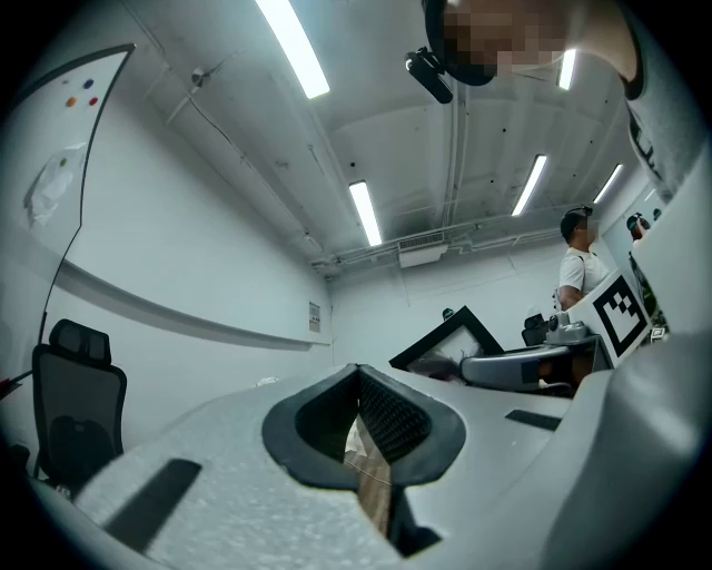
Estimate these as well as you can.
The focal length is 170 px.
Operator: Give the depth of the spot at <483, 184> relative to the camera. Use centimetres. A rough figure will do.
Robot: 244 centimetres.
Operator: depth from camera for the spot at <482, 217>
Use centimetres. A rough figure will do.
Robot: 321 centimetres.
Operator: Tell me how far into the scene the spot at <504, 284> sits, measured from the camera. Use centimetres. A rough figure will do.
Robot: 291 centimetres.
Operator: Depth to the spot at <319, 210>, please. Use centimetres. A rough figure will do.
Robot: 252 centimetres.
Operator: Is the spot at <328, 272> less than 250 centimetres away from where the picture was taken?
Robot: No.
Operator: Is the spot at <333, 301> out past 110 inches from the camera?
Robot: Yes.
